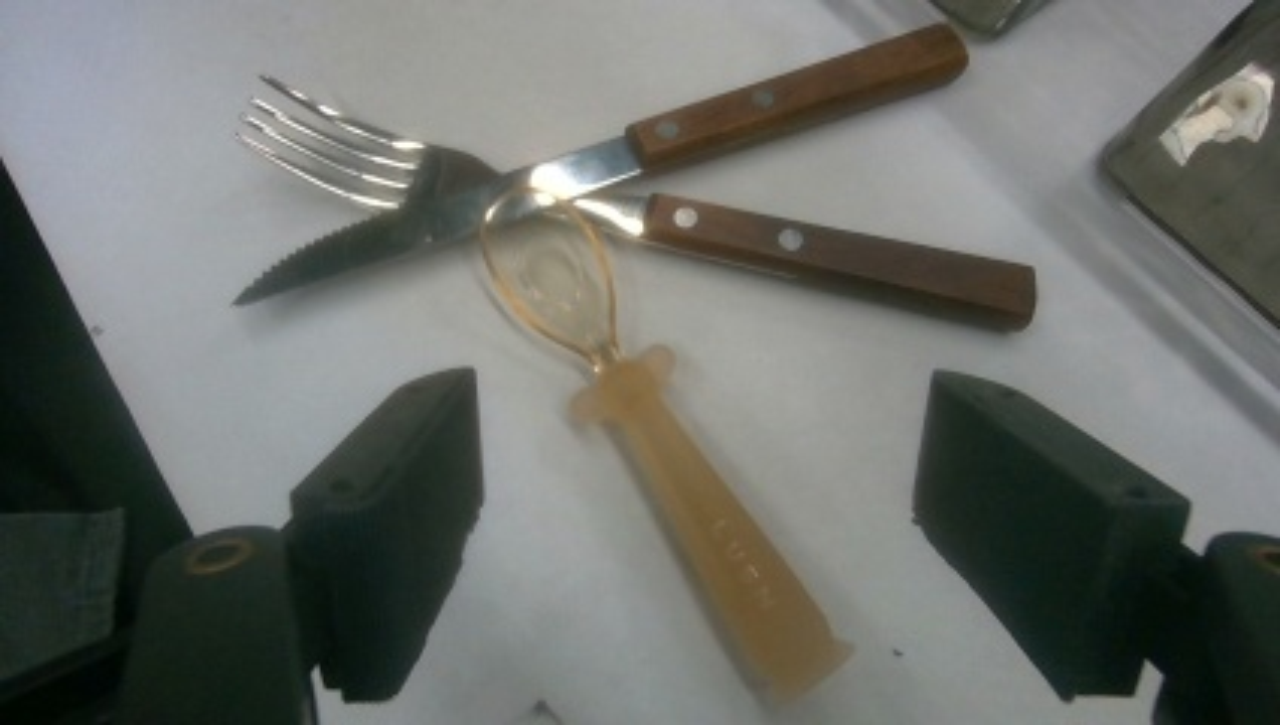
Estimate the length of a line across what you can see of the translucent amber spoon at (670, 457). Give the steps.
Real size ≈ 13.2 cm
Opposite edges: (506, 198), (813, 683)
Size in the image = √((813 - 506)² + (683 - 198)²) = 574 px
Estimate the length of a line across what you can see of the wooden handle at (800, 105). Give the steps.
Real size ≈ 1.4 cm
Opposite edges: (790, 75), (807, 126)
Size in the image = √((807 - 790)² + (126 - 75)²) = 54 px
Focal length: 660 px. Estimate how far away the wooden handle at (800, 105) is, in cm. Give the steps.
Distance from the camera = focal length × real size / size in the image = 660 × 1.4 / 54 = 17.1 cm
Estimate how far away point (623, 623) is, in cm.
14.6
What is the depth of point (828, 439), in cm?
15.8
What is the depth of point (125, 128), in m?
0.187
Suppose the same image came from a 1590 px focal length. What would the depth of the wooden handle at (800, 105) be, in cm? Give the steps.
Distance from the camera = focal length × real size / size in the image = 1590 × 1.4 / 54 = 41.2 cm
